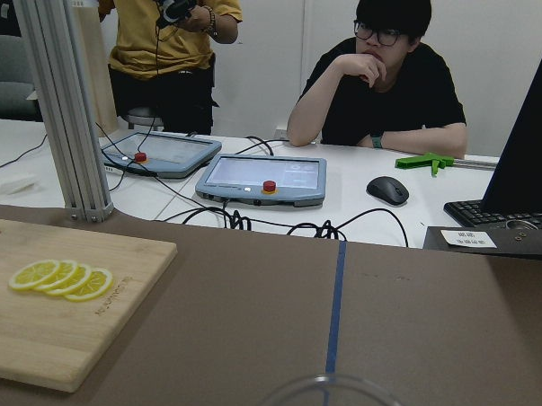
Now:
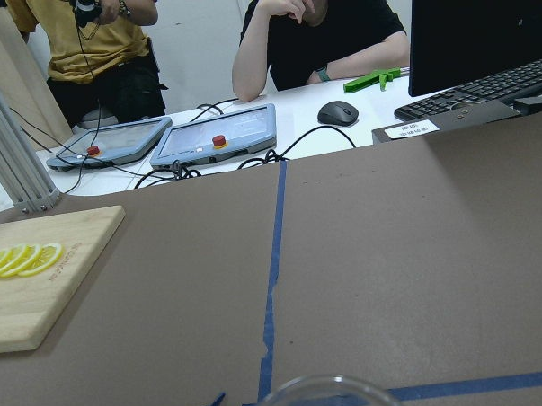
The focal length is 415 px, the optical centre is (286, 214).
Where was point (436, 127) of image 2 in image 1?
[493, 244]
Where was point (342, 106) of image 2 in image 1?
[395, 184]
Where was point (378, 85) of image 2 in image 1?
[430, 169]
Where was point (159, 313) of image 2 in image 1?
[206, 388]
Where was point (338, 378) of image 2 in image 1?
out of view
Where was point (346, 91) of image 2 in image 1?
[397, 166]
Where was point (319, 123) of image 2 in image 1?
[368, 194]
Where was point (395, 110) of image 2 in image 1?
[446, 204]
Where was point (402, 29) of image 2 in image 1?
[464, 121]
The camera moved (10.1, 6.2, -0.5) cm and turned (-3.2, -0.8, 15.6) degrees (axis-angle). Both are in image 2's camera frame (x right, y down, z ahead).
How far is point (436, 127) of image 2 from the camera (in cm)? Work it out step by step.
Same point in image 1: (493, 244)
Lens distortion: small
With the camera's turn undone = (493, 244) rotated by (3.2, 0.8, -15.6) degrees = (498, 163)
Shift in x = 498 - 436 = 62 px
Pixels from centre = 498 - 286 = 212 px
Depth = (focal length * move right - pixels from centre * move ahead) / shift = (415 * 10.1 - 212 * (-0.5)) / 62 = (4191.5 - (-106)) / 62 = 4297.5 / 62 = 69.3 cm
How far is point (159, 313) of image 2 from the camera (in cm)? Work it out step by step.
Same point in image 1: (206, 388)
Lens distortion: small
With the camera's turn undone = (206, 388) rotated by (3.2, 0.8, -15.6) degrees = (259, 375)
Shift in x = 259 - 159 = 100 px
Pixels from centre = 259 - 286 = -27 px
Depth = (focal length * move right - pixels from centre * move ahead) / shift = (415 * 10.1 - (-27) * (-0.5)) / 100 = (4191.5 - 13.5) / 100 = 4178 / 100 = 41.8 cm
